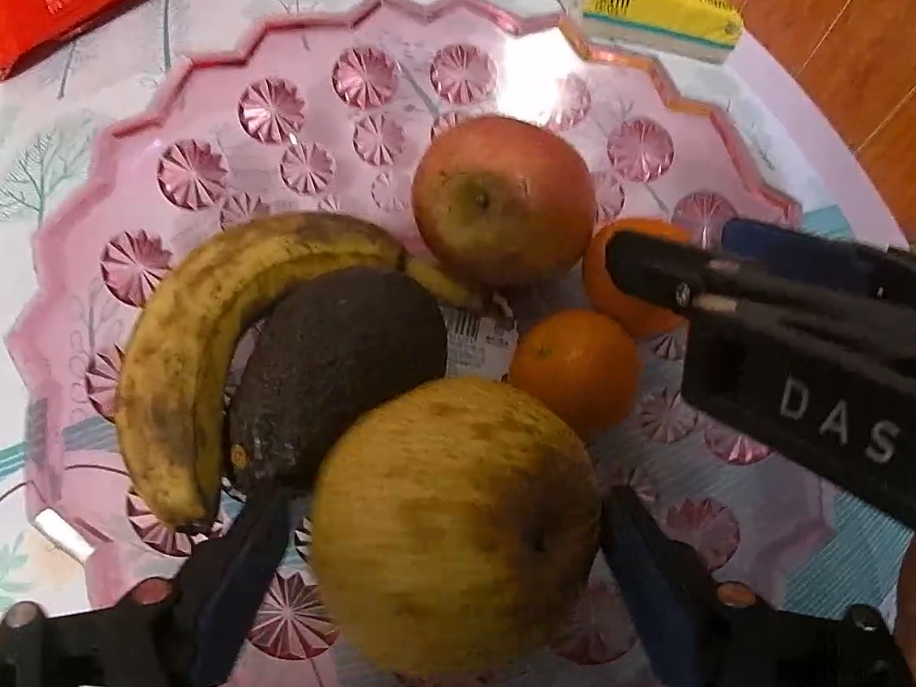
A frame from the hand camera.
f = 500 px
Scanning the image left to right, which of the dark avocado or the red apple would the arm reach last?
The red apple.
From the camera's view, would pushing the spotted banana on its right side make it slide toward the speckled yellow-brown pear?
No.
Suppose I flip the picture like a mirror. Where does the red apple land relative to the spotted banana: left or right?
Left.
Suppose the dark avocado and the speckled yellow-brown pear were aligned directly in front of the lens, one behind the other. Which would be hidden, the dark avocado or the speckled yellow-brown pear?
The dark avocado.
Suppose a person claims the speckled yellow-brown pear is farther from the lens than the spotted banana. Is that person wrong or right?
Wrong.
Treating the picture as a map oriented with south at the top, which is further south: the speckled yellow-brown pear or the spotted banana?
The spotted banana.
